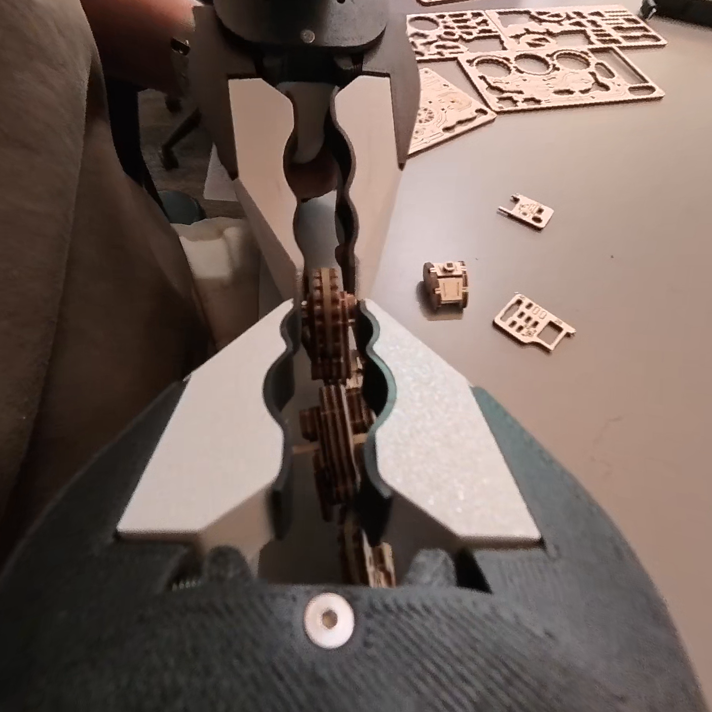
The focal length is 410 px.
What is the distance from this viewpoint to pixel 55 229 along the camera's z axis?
14.7cm

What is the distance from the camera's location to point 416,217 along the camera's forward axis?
0.28 meters

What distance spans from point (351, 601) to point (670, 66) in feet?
1.86

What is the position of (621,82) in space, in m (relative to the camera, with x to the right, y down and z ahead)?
(0.242, -0.252, 0.379)

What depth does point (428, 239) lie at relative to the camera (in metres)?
0.27

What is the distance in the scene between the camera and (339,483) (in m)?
0.15

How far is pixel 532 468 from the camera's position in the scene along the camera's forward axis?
0.08 m

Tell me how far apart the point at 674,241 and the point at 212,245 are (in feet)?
1.16

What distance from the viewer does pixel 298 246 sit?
157mm

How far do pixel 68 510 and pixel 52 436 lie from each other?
12.2 centimetres

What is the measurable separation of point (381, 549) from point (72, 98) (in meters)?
0.22

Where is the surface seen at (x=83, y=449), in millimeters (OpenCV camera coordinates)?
(-118, 40, 171)

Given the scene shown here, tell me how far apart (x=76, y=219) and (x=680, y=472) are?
314mm

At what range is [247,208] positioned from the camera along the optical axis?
15.7 centimetres

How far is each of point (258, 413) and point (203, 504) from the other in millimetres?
22

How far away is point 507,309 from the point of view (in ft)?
0.80

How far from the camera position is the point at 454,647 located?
0.05 m

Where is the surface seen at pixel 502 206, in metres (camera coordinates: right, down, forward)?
(0.102, -0.106, 0.290)
